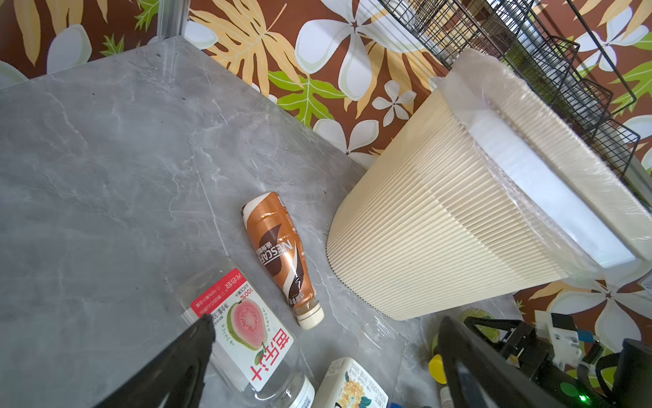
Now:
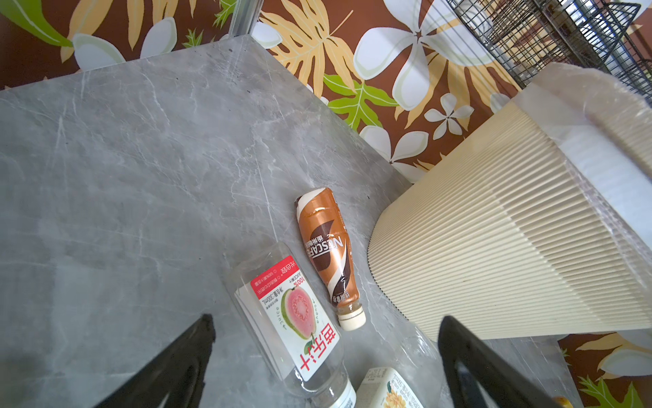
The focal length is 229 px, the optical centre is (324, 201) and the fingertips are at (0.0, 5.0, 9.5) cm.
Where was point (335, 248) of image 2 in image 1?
[285, 252]
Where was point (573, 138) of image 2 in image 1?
[478, 122]
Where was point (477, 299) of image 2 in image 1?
[423, 277]
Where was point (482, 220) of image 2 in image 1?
[416, 205]
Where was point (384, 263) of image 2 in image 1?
[342, 255]
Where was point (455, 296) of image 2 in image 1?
[405, 278]
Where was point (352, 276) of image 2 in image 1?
[307, 276]
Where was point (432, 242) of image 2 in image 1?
[379, 232]
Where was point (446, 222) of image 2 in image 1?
[387, 211]
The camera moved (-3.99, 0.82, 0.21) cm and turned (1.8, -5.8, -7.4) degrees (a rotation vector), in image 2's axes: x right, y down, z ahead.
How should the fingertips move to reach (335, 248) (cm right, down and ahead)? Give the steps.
Match in image 1: (285, 252)
Lens distortion: small
Without the rotation = (285, 252) rotated by (-1.8, 5.8, 7.4) degrees = (302, 255)
Shift in x = 302 − 335 = -33 px
Pixels from centre = 302 − 324 = -22 px
Depth = (focal length × move right − pixels from centre × move ahead) ÷ shift = (229 × (-3.99) − (-22) × 0.21) ÷ (-33) = (-913.71 − (-4.62)) ÷ (-33) = -909.09 ÷ (-33) = 27.5 cm
Right of the camera ≈ 1.3 cm
Down from the camera ≈ 5.3 cm
From the fingertips = (right, down, depth) − fingertips = (1.3, 5.3, 27.5) − (0.0, 5.0, 9.5) = (1.3, 0.3, 18.0) cm
If I closed now, would that point be between the fingertips? no
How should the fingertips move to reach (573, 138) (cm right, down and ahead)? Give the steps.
Match in image 1: (478, 122)
Lens distortion: small
Without the rotation = (478, 122) rotated by (-1.8, 5.8, 7.4) degrees = (522, 147)
Shift in x = 522 − 573 = -51 px
Pixels from centre = 522 − 324 = 198 px
Depth = (focal length × move right − pixels from centre × move ahead) ÷ shift = (229 × (-3.99) − 198 × 0.21) ÷ (-51) = (-913.71 − 41.58) ÷ (-51) = -955.29 ÷ (-51) = 18.7 cm
Right of the camera ≈ 20.4 cm
Down from the camera ≈ -4.8 cm
From the fingertips = (right, down, depth) − fingertips = (20.4, -4.8, 18.7) − (0.0, 5.0, 9.5) = (20.4, -9.8, 9.2) cm
If I closed now, would that point be between the fingertips? no
